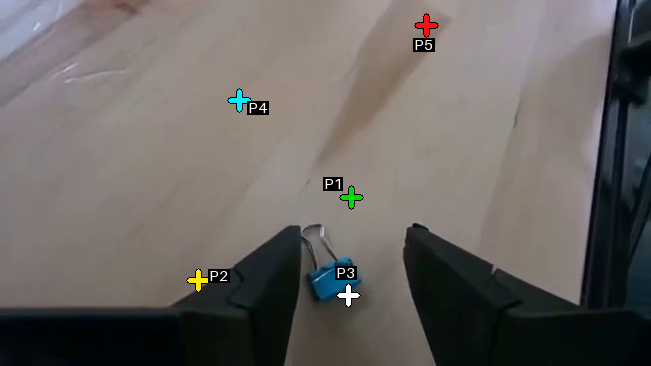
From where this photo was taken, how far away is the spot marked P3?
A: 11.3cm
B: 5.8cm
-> A
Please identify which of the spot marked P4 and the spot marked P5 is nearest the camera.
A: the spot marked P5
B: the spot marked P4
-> B
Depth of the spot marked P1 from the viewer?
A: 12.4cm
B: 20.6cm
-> A
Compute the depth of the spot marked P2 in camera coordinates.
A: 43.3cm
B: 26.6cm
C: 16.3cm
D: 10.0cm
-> D
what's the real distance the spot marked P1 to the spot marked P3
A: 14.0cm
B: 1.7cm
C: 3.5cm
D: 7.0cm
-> C
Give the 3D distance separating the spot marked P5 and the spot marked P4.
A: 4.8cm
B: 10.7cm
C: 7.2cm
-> B
